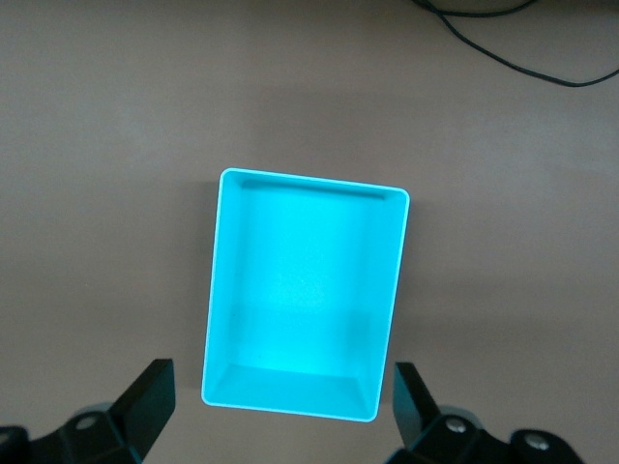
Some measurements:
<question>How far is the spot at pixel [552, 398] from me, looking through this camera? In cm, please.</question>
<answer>61.1 cm</answer>
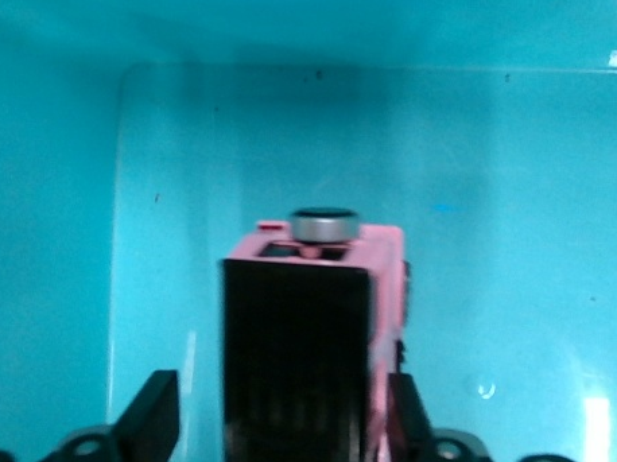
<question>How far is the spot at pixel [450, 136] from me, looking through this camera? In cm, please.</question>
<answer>17.8 cm</answer>
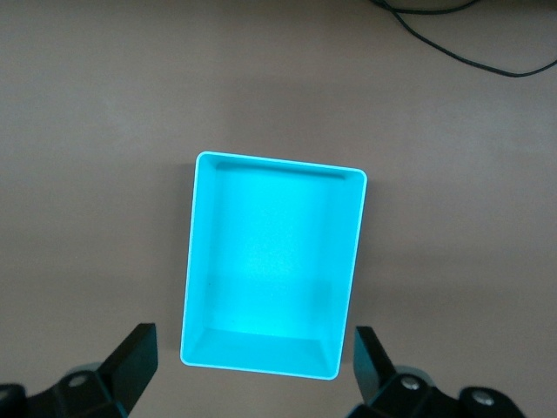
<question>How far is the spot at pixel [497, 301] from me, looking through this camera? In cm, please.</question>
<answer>60.0 cm</answer>
